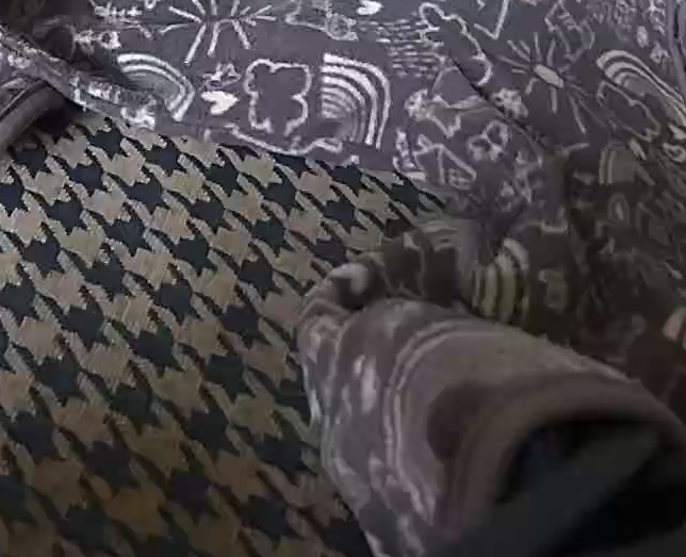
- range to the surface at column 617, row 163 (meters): 0.328
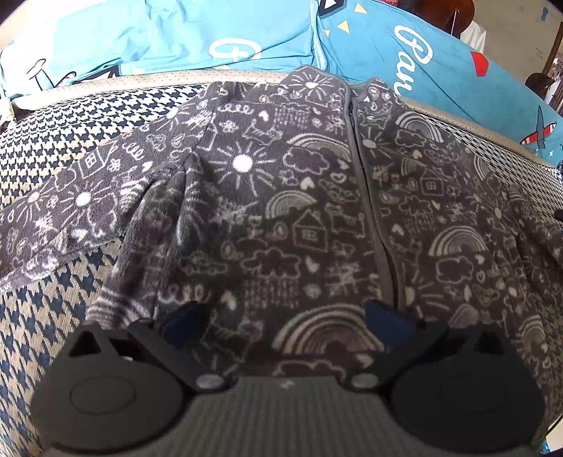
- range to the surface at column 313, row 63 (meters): 0.332
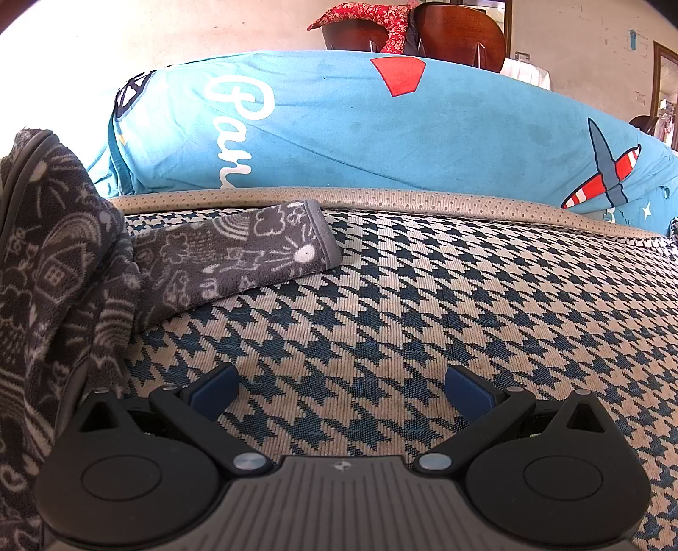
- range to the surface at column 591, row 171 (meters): 0.294
